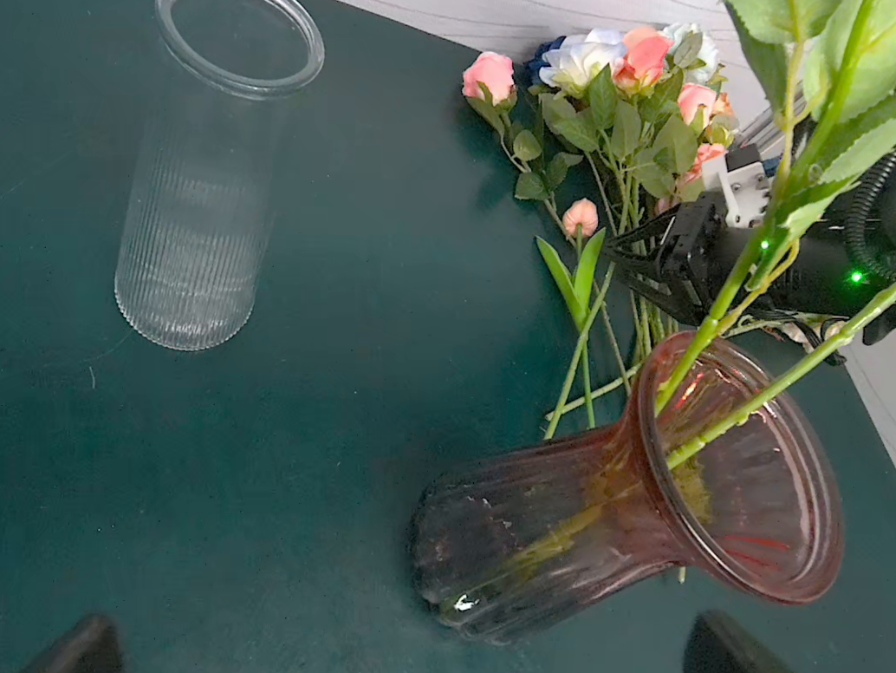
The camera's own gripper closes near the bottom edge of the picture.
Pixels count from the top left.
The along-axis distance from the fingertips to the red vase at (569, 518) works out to 0.133 m.
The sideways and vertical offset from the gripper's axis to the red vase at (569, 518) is 0.078 m right and 0.102 m down.
